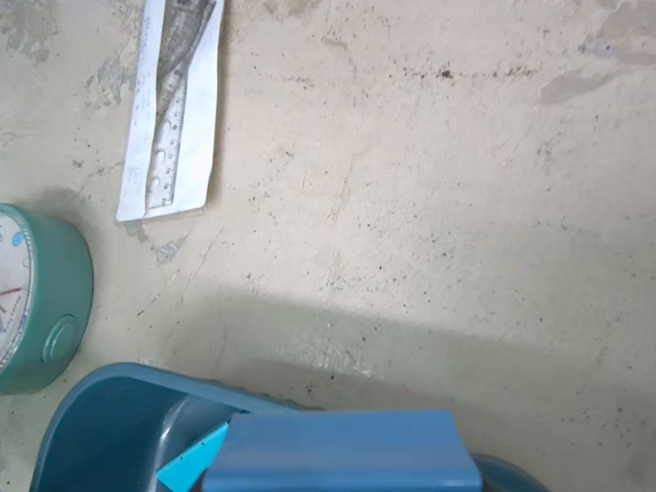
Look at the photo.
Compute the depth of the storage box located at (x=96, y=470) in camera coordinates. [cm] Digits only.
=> 22.9
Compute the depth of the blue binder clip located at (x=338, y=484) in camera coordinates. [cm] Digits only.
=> 7.4
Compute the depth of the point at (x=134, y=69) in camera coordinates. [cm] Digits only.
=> 34.2
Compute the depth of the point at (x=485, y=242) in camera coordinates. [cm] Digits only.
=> 20.6
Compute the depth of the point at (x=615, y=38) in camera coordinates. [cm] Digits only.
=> 20.0
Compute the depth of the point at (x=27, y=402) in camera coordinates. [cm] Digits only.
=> 31.6
